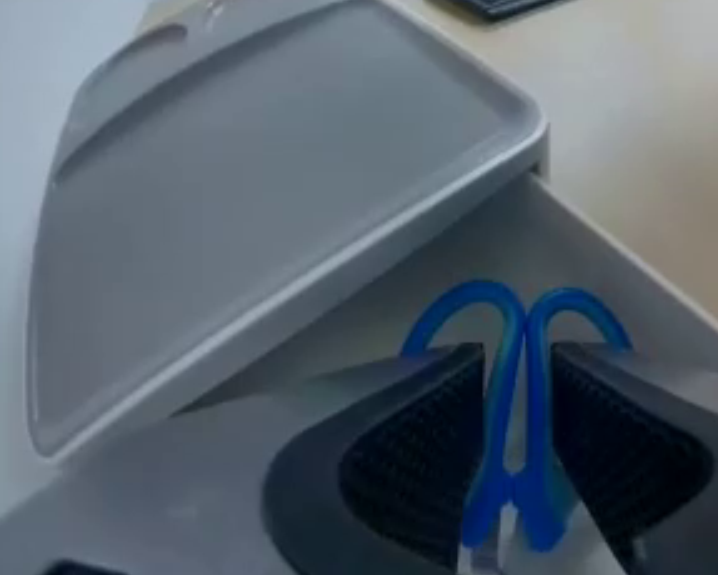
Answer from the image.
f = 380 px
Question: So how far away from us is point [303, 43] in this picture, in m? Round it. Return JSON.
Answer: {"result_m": 0.16}

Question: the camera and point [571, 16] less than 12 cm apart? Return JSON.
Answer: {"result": false}

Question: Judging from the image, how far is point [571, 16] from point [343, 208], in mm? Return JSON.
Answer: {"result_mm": 277}

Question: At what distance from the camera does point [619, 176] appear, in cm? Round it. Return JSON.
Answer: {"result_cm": 16}

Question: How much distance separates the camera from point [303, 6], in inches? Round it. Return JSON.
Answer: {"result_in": 7}

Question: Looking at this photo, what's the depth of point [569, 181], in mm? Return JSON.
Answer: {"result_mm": 172}

